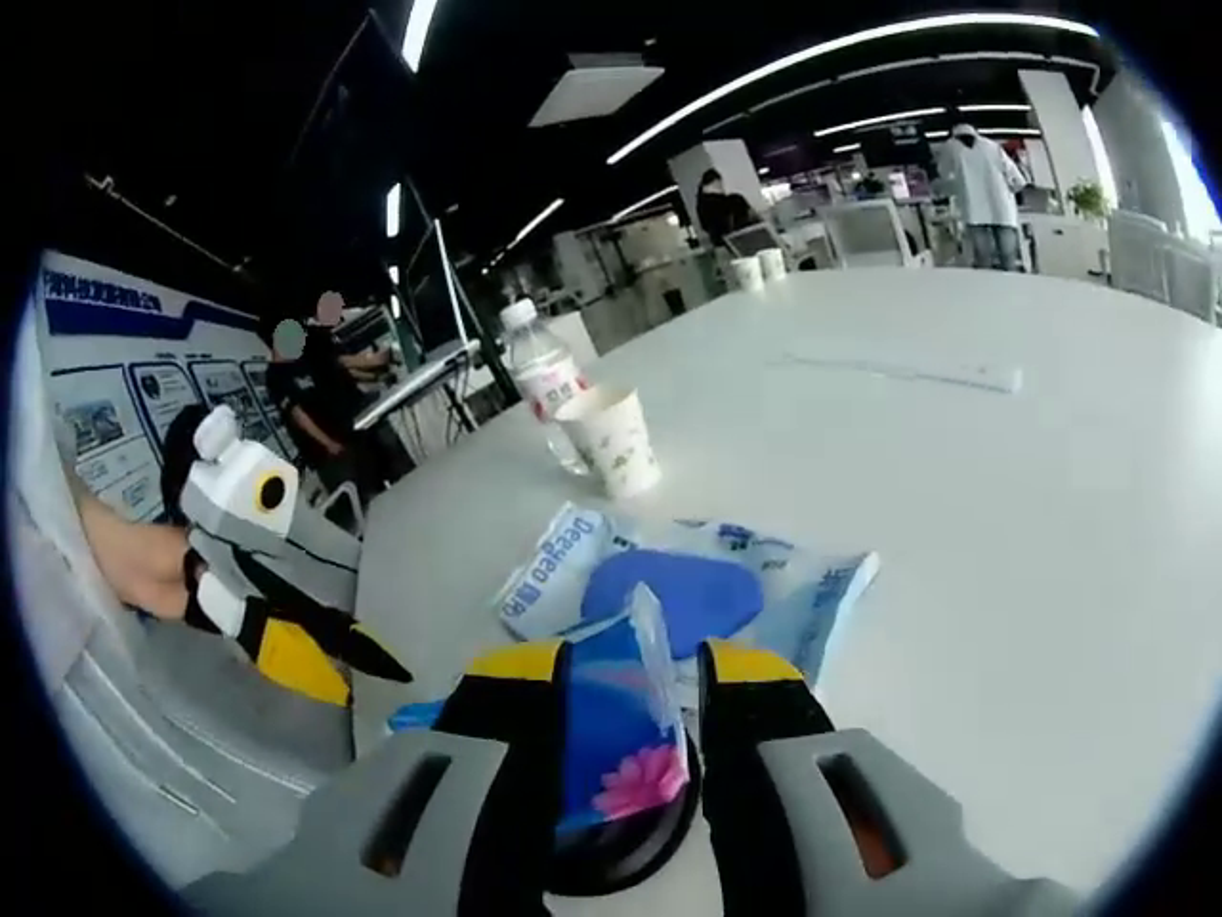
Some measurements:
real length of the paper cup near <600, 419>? About 101mm.
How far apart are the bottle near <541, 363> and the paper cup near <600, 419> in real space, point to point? ~100mm
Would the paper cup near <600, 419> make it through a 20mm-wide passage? Nope
